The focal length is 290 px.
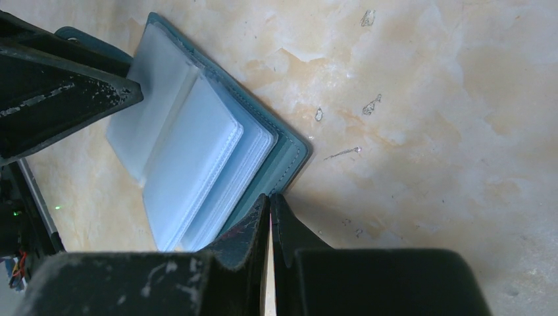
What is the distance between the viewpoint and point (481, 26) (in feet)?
0.337

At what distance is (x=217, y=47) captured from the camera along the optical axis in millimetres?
174

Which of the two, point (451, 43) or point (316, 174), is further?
point (316, 174)

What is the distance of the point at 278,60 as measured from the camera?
0.150 meters

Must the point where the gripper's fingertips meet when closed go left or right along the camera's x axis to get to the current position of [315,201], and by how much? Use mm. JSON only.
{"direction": "right", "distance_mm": 22}

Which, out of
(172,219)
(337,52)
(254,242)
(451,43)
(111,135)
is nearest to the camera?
(254,242)

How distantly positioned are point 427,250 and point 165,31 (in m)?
0.205

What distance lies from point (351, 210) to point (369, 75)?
0.203 ft

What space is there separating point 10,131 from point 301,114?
16.0cm

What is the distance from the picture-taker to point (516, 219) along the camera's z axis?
0.327 feet

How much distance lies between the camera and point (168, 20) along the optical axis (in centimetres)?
19.8

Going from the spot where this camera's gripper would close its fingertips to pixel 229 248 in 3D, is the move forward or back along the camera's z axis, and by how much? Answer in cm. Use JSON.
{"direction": "back", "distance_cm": 7.0}

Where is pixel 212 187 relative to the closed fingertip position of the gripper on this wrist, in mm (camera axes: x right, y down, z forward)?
(-33, -5, 7)

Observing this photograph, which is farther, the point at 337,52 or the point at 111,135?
the point at 111,135

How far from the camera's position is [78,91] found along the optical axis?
160 mm

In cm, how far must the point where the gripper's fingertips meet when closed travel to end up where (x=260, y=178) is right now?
1.2

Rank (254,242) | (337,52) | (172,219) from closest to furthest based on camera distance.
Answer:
(254,242) → (337,52) → (172,219)

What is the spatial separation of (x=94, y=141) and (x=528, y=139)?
30.7 cm

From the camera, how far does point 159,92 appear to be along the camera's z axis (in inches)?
7.17

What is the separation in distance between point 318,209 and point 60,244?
1.072 feet

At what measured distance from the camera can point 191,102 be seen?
0.536ft

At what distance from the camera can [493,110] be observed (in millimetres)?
102

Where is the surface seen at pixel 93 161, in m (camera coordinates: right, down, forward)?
(-0.175, 0.002, 0.265)

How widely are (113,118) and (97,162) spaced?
65 mm

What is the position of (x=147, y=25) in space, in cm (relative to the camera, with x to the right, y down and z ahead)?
(-9.0, -9.2, 19.4)

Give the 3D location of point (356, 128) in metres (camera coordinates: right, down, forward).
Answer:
(0.035, -0.014, 0.129)

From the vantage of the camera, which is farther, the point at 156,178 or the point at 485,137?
the point at 156,178
